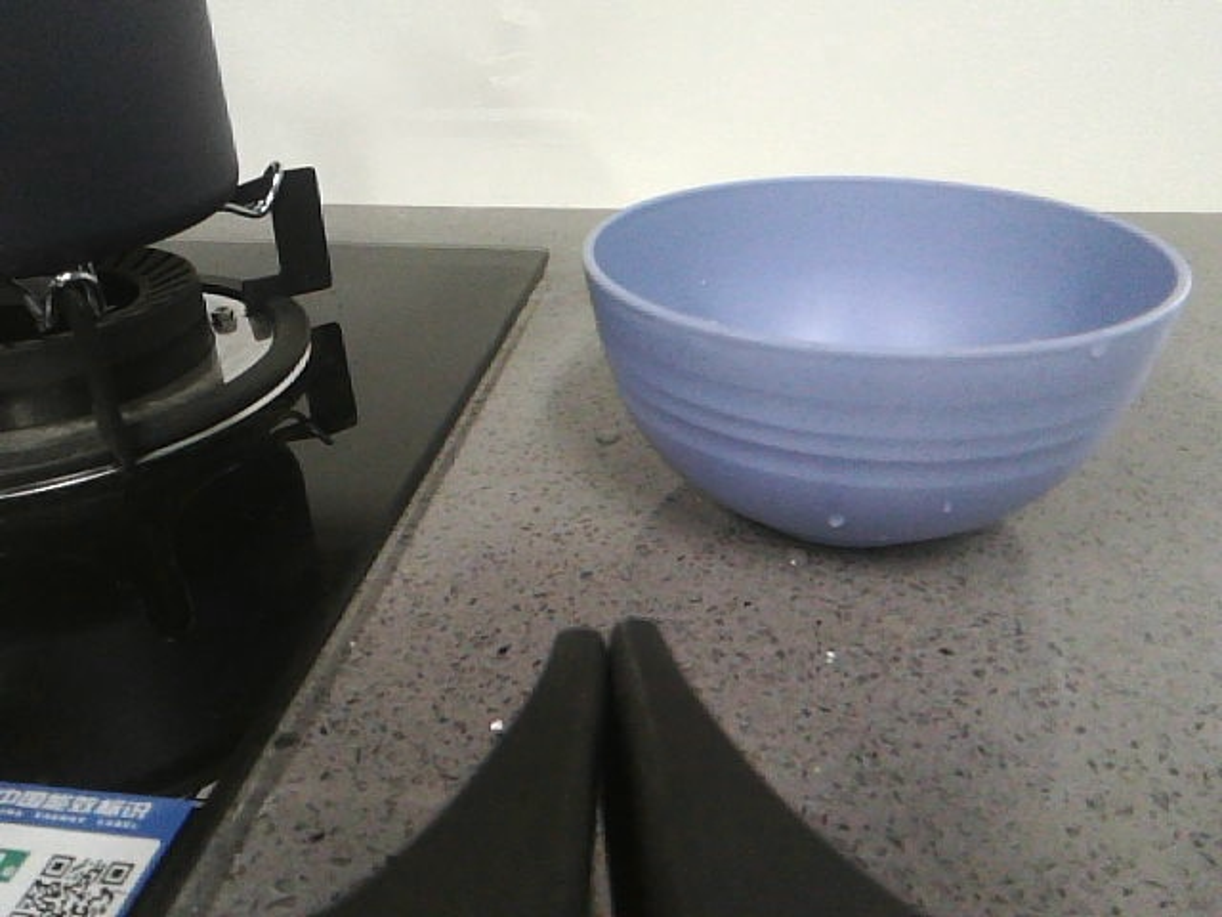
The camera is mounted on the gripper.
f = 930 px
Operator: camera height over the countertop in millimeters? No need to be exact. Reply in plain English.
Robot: The camera is at 147mm.
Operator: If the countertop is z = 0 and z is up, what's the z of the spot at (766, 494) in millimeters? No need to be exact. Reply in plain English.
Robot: Its height is 31mm.
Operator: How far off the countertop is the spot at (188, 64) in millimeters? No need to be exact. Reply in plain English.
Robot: Its height is 113mm.
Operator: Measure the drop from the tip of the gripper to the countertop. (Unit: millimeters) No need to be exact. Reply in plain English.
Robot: The drop is 63mm.
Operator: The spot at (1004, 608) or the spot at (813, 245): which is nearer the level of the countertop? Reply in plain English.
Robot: The spot at (1004, 608) is lower.
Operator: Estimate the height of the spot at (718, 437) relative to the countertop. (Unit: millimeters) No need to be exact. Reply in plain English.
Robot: It's 45mm up.
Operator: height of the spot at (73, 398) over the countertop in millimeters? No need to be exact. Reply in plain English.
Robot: It's 22mm up.
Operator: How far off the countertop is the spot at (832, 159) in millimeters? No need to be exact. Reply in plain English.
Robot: It's 22mm up.
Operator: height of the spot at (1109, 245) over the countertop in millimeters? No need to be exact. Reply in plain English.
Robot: It's 67mm up.
